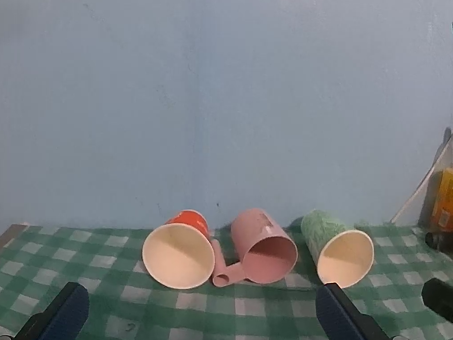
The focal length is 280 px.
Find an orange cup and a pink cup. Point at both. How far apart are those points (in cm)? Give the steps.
Orange cup: at (179, 256), depth ≈ 35.9 cm
Pink cup: at (265, 250), depth ≈ 38.5 cm
Difference in the image plane ≈ 12.2 cm
Depth difference = 38.5 - 35.9 = 2.6 cm
Total distance = √(difference in the image plane² + depth difference²) = √(12.2² + 2.6²) = 12.5 cm
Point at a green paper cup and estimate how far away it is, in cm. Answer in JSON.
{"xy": [342, 252], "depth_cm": 36.2}
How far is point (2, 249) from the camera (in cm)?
38.3
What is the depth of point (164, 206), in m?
0.467
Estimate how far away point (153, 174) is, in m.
0.443
